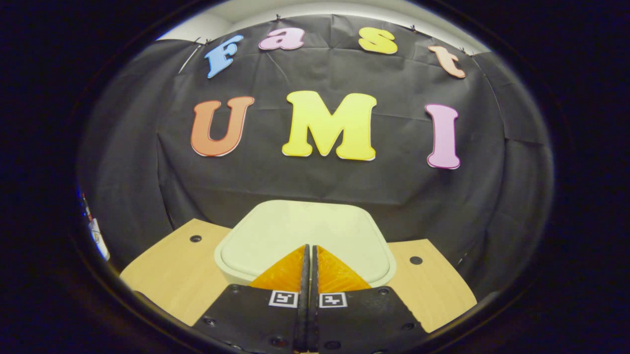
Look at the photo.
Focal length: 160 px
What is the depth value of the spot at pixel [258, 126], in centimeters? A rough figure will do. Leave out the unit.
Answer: 58
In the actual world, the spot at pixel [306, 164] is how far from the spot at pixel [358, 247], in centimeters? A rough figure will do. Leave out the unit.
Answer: 47
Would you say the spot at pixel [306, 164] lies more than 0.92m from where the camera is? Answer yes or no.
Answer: No
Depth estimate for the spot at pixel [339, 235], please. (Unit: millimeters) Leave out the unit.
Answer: 196
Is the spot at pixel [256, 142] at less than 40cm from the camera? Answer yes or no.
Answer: No
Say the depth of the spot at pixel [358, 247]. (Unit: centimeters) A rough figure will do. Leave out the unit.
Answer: 17
